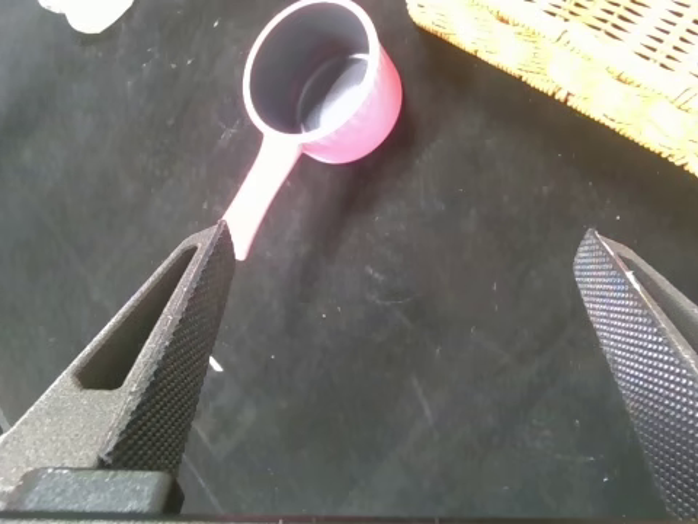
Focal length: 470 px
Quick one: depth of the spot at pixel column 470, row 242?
27.0 cm
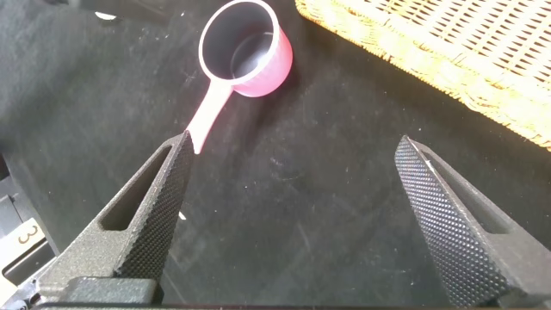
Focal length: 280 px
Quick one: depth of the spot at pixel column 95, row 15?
45.2 cm
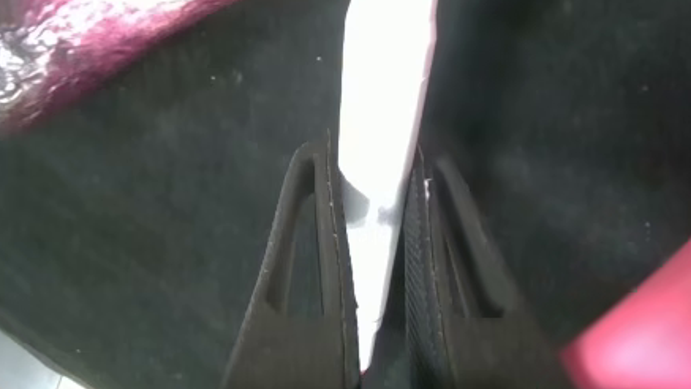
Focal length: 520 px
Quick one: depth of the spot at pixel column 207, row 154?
17.1 cm
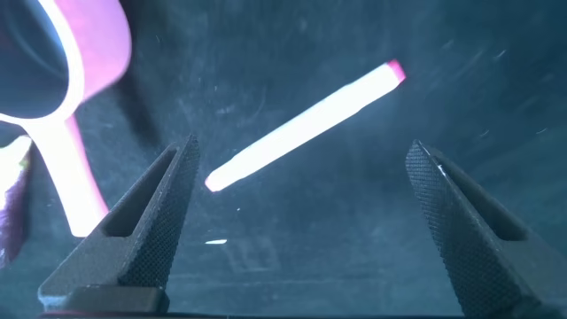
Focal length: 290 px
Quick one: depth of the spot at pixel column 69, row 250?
30.5 cm
